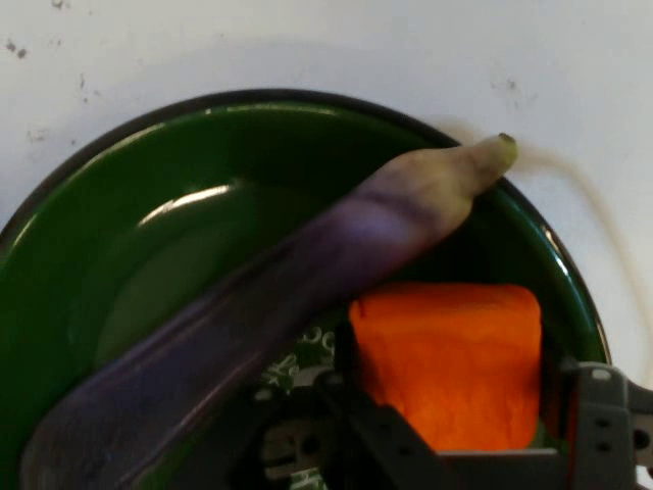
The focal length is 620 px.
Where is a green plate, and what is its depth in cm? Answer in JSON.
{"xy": [101, 256], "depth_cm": 22.9}
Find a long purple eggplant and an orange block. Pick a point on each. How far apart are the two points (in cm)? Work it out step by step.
Long purple eggplant: pixel (306, 276), depth: about 18.4 cm
Orange block: pixel (450, 357), depth: about 16.0 cm
Gap in the image plane: about 4.3 cm
Depth gap = 18.4 - 16.0 = 2.4 cm
Straight-line distance = sqrt(gap in the image plane^2 + depth gap^2) = sqrt(4.3^2 + 2.4^2) = 4.9 cm
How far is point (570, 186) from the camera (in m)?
0.233
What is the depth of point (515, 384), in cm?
15.8
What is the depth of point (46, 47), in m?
0.237
